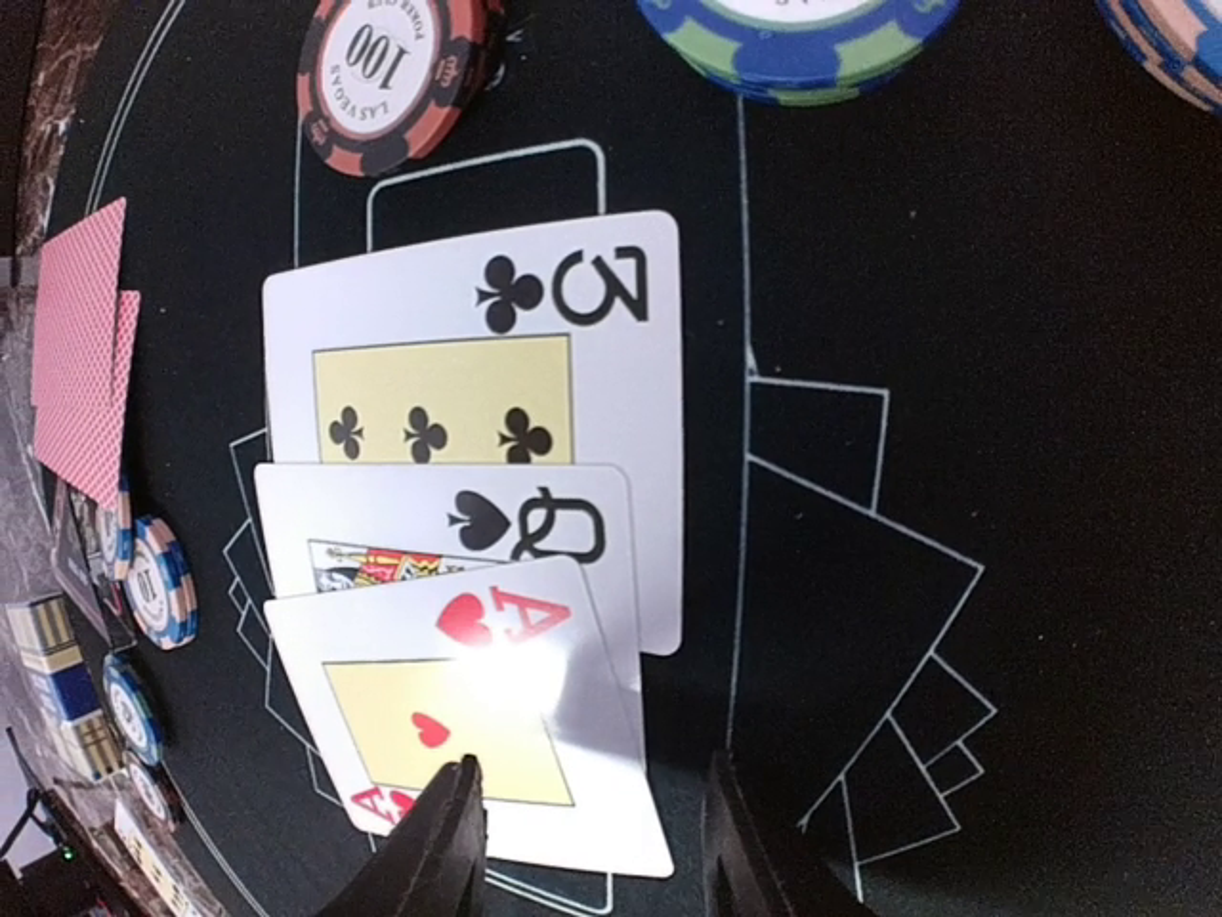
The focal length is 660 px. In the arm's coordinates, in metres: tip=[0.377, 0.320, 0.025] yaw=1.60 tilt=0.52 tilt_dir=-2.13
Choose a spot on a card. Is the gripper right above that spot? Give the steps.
Card: pixel (592, 285)
Where the gripper would land: (617, 764)
Gap right in the picture ≈ -0.003 m
Gap up in the picture ≈ 0.076 m
Picture right, in the arm's axes = (cos(yaw), sin(yaw)) = (cos(1.60), sin(1.60)) = (-0.029, 1.000)
Picture up, in the arm's axes = (-sin(yaw), cos(yaw)) = (-1.000, -0.029)
Move = gap right * picture right + gap up * picture up = -0.003 * (-0.029, 1.000) + 0.076 * (-1.000, -0.029) = (-0.076, -0.005) m
Goal = tip + move = (0.377, 0.320) + (-0.076, -0.005) = (0.301, 0.315) m
Distance to move = sqrt((-0.076)^2 + (-0.005)^2) = 0.076 m
Lined up (within 0.02 m)? 0.076 >= 0.02, so no
